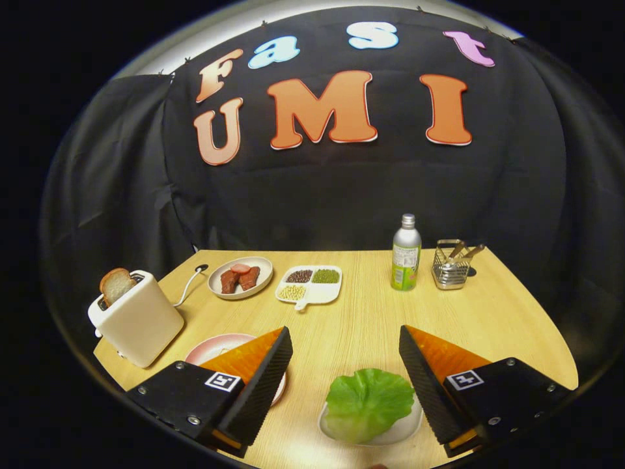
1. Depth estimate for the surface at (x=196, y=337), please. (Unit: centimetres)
38.4 cm.
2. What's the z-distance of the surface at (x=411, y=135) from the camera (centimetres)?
56.0 cm.
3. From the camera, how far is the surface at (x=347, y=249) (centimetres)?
81.8 cm.
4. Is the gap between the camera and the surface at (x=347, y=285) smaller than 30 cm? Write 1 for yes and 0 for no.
0
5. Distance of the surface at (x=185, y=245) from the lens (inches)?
43.2 in.
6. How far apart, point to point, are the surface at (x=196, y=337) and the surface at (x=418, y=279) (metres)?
0.571 m.
